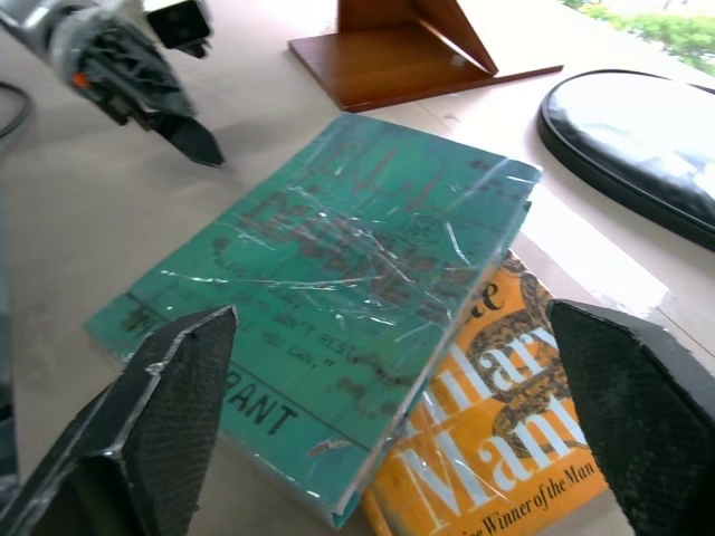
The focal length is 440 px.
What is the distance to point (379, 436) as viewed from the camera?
0.522 feet

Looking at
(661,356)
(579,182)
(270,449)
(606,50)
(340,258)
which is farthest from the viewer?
(606,50)

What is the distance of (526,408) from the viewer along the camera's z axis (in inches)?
7.34

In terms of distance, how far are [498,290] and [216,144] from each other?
0.222 meters

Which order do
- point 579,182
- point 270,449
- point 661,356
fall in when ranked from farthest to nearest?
point 579,182 → point 270,449 → point 661,356

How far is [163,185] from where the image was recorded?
0.313 meters

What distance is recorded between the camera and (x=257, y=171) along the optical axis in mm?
322

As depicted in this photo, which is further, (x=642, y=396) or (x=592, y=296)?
(x=592, y=296)

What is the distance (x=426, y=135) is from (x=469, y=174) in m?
0.051

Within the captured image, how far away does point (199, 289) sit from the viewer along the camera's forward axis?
0.686ft

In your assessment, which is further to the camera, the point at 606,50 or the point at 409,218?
the point at 606,50

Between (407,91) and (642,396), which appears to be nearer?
(642,396)

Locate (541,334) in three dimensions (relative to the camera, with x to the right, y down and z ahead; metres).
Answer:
(0.091, 0.032, 0.209)

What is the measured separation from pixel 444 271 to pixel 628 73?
38.3cm

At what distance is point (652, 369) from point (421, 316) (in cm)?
12.9

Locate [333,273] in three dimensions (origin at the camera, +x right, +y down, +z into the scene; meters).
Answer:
(-0.009, 0.002, 0.210)

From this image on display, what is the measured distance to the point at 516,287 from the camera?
225 mm

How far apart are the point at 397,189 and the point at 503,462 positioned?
0.150m

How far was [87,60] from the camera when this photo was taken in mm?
279

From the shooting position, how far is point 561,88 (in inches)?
15.91

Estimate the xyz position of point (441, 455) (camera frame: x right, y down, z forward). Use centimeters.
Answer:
(3.5, 7.4, 17.2)

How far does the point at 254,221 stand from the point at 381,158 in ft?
0.296

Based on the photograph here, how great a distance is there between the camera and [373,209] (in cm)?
24.2
